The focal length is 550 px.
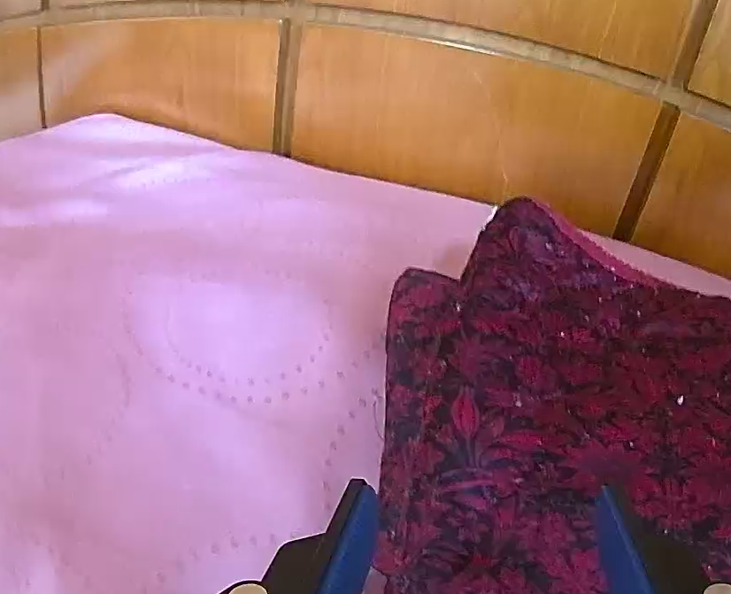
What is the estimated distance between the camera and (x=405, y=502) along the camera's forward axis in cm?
17.9

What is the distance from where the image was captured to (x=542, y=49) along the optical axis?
483 millimetres

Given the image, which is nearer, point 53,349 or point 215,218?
point 53,349

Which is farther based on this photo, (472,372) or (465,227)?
(465,227)

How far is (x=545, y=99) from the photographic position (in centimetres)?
51.3

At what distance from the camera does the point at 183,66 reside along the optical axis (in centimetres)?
59.2

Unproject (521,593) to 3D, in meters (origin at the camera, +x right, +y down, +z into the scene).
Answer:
(0.045, 0.092, 0.147)

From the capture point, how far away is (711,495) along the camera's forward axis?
16.8cm

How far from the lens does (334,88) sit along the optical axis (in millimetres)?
568

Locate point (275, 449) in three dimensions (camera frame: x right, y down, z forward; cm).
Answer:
(-4.4, 7.0, 25.0)

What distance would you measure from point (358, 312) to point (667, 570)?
0.898 ft

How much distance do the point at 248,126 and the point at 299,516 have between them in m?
0.504

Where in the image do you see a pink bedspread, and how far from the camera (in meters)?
[91, 388], 0.269 meters

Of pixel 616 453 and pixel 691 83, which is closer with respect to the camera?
pixel 616 453

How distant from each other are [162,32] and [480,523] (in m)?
0.636

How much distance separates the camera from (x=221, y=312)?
325mm

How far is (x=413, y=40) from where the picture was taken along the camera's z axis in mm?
515

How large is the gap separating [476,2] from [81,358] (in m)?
0.453
